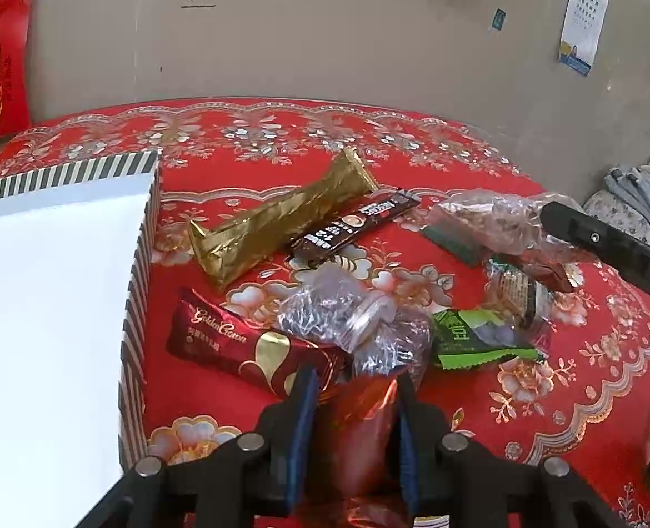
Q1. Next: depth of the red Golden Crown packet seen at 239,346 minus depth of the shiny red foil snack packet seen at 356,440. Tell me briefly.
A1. My estimate is 61 millimeters.

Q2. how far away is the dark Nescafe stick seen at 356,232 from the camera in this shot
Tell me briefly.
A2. Estimated at 248 millimeters.

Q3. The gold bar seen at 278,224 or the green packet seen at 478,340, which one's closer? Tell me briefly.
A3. Closer: the green packet

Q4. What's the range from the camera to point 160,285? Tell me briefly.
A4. 187 millimeters from the camera.

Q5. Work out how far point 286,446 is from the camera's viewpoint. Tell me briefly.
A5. I'd estimate 75 millimeters.

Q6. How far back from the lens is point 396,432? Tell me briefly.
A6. It's 88 millimeters away.

